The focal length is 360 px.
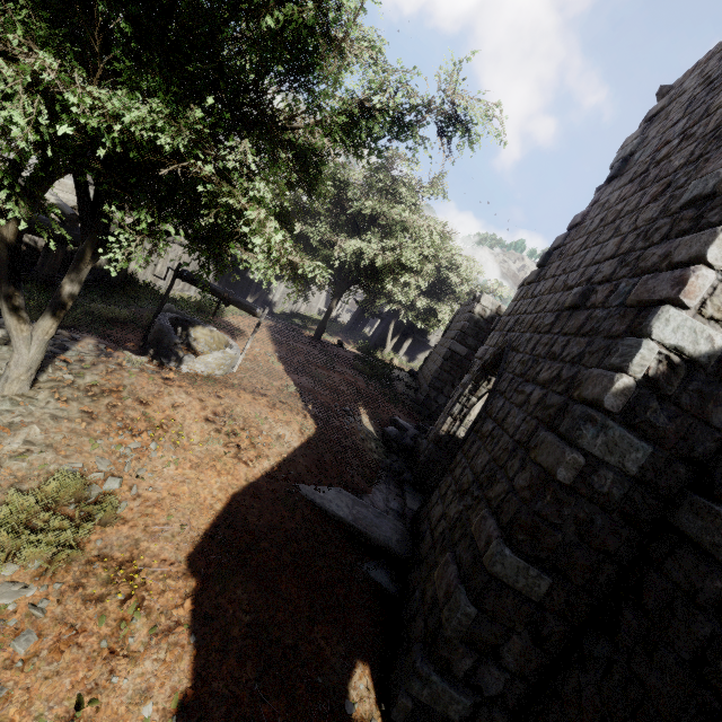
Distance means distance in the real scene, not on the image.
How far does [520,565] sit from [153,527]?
4.25m

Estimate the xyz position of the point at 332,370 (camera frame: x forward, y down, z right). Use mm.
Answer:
(13031, 346, -1038)

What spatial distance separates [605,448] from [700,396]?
1.00 meters

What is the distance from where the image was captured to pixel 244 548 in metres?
4.80

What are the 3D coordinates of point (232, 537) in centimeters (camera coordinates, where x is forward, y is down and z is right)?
(483, 236, -171)

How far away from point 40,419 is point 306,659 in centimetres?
451

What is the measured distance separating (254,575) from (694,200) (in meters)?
6.76

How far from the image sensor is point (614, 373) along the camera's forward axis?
11.9ft

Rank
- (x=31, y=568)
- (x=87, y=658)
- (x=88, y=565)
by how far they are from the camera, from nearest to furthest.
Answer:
(x=87, y=658) → (x=31, y=568) → (x=88, y=565)

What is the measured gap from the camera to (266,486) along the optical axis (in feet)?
19.2

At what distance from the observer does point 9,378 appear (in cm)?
486

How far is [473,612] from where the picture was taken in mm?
3885

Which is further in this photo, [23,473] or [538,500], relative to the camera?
[23,473]

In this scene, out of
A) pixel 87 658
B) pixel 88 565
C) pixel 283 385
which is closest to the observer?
pixel 87 658

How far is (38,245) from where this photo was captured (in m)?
11.6

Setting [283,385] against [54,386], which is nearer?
[54,386]

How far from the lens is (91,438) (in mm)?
4965

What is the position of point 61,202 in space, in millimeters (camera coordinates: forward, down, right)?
(9977, -4380, -8277)

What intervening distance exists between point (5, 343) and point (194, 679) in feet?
18.9

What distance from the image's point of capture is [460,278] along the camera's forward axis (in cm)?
2212

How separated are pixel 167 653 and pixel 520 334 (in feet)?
23.1

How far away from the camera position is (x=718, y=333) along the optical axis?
341cm

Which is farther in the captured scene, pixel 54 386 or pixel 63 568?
pixel 54 386
